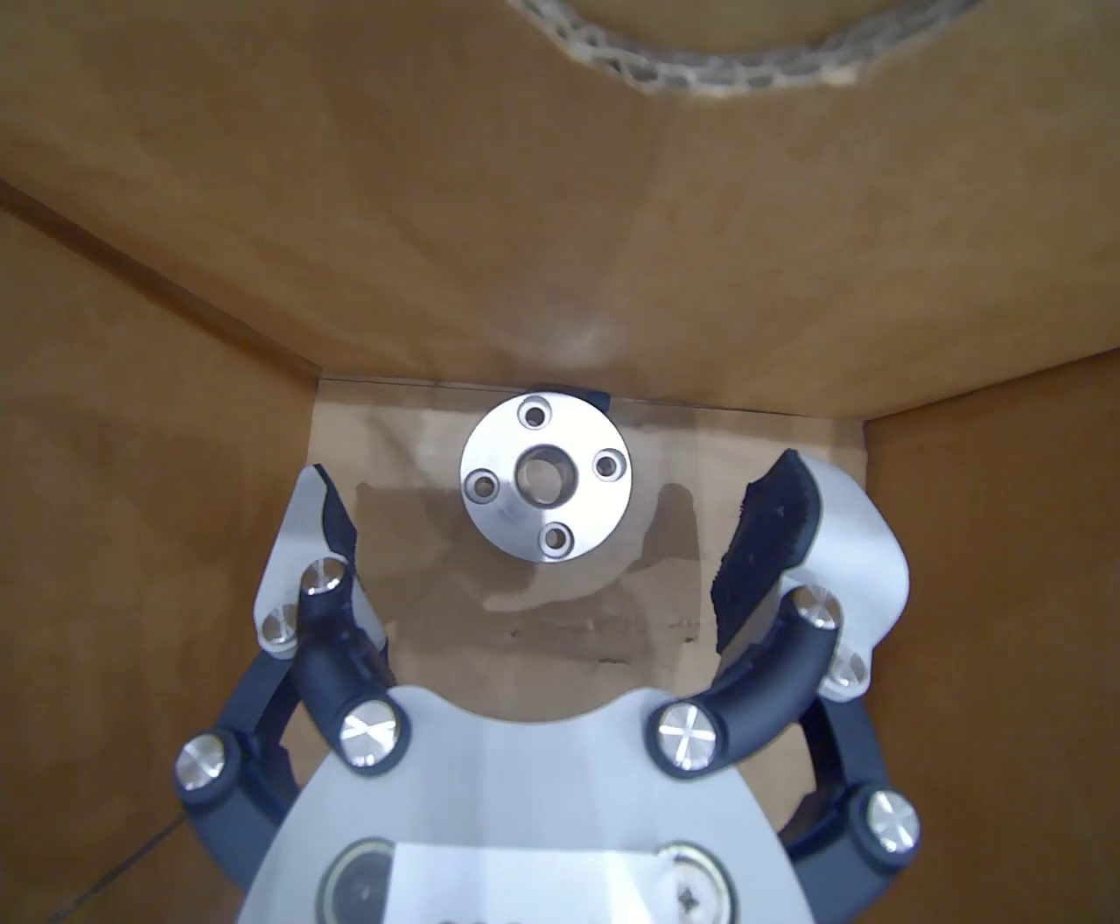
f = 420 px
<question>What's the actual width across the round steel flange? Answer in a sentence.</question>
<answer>My estimate is 5.7 centimetres.</answer>
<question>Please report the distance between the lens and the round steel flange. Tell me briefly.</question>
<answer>15.8 centimetres, roughly.</answer>
